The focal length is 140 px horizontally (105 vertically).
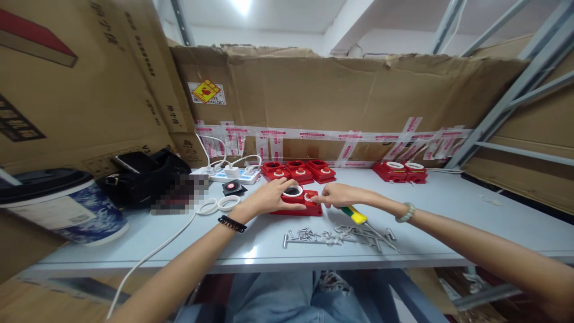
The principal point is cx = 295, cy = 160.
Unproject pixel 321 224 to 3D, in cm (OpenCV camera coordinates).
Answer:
(5.9, 19.0, 31.8)

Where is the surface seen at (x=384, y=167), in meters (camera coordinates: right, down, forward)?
(0.328, 0.034, 0.523)

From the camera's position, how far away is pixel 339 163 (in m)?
0.591

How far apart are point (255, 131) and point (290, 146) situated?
0.138 m

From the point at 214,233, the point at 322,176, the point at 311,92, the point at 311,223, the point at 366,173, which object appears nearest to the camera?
the point at 214,233

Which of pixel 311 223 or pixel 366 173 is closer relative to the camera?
pixel 311 223

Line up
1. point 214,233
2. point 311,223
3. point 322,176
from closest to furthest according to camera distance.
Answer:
point 214,233, point 311,223, point 322,176

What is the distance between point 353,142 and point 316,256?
1.414ft

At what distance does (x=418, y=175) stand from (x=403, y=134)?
197mm

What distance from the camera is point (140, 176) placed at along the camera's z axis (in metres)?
0.337

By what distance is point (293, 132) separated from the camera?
47.6 cm

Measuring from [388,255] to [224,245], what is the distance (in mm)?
295

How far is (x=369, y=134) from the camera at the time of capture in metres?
0.488

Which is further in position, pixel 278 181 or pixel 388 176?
pixel 388 176

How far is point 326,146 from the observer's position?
1.709 feet

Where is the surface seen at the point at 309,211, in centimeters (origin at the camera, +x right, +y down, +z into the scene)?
(3.3, 15.6, 32.9)

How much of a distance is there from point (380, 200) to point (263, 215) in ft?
0.846

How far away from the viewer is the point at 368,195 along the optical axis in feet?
0.778

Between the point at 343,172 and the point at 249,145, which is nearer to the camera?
the point at 249,145

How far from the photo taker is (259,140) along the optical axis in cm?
50.0

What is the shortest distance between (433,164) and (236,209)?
2.659 ft

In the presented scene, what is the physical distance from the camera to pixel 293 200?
317mm

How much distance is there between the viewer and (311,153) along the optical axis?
55.4cm
